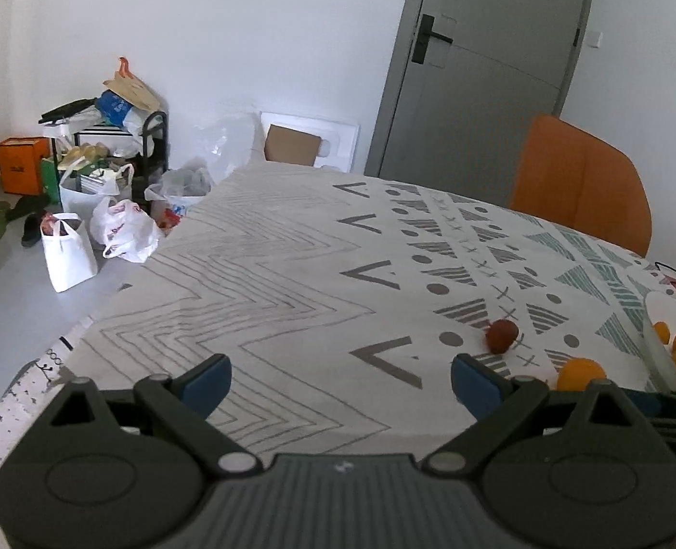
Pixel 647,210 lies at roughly 65.1 centimetres from the camera.
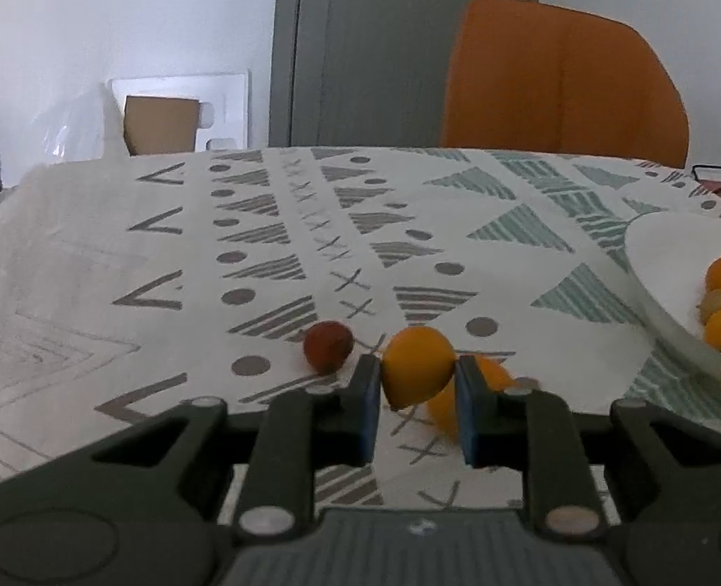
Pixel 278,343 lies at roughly 26.0 centimetres from the camera.
